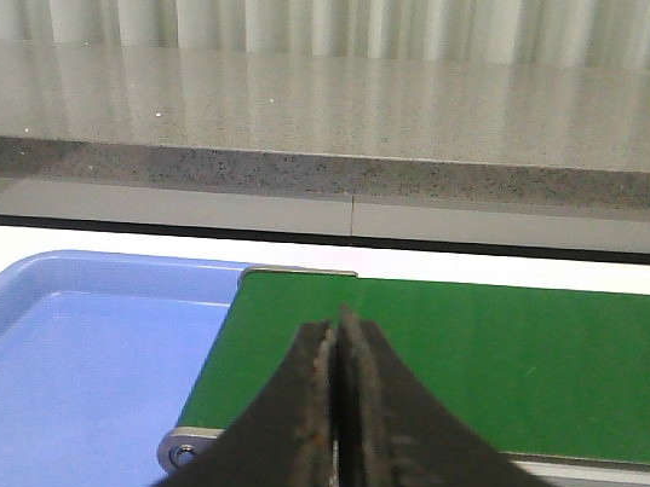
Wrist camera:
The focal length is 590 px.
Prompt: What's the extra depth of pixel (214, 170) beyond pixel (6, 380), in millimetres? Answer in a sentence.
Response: Subtracting the depth of pixel (6, 380) from that of pixel (214, 170) gives 174 mm.

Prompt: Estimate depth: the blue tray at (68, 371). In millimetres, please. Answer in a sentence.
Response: The camera sees the blue tray at (68, 371) at a depth of 408 mm.

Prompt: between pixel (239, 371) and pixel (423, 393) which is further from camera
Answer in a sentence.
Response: In terms of distance to the camera, between pixel (239, 371) and pixel (423, 393) the larger belongs to pixel (239, 371).

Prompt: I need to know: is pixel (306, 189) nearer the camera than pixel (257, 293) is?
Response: nope

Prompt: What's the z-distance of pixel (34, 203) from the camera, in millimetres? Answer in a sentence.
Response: In this image, the depth of pixel (34, 203) is roughly 610 mm.

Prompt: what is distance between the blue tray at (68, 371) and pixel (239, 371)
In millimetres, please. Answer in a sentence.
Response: Taking depth into account, the blue tray at (68, 371) and pixel (239, 371) are 164 mm apart.

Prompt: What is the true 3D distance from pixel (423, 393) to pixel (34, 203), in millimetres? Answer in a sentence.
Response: Measured point to point, pixel (423, 393) and pixel (34, 203) are 608 mm apart.

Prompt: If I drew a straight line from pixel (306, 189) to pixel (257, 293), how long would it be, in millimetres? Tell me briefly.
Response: As the crow flies, pixel (306, 189) to pixel (257, 293) is 218 mm.

